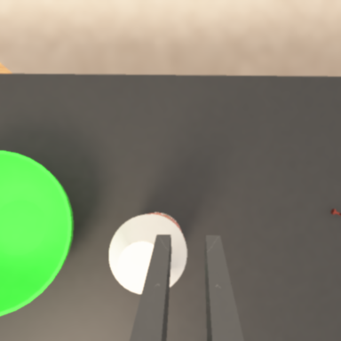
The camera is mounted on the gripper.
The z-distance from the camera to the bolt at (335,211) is 0.32 meters.
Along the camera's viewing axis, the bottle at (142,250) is 0.18 meters out.
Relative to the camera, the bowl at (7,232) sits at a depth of 0.33 meters.
